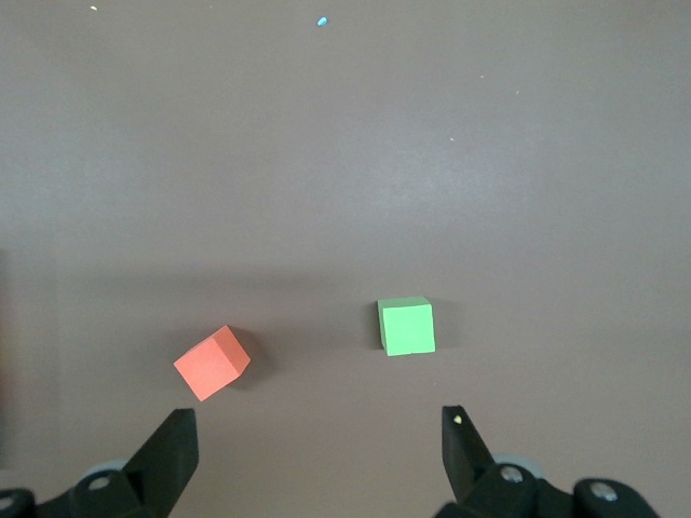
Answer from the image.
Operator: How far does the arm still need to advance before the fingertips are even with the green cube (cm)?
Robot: Roughly 33.6 centimetres.
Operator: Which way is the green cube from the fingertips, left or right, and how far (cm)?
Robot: Right: 8.4 centimetres.
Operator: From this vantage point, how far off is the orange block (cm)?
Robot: Roughly 51.0 centimetres.
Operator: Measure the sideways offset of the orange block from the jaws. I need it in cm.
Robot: Left: 14.6 centimetres.
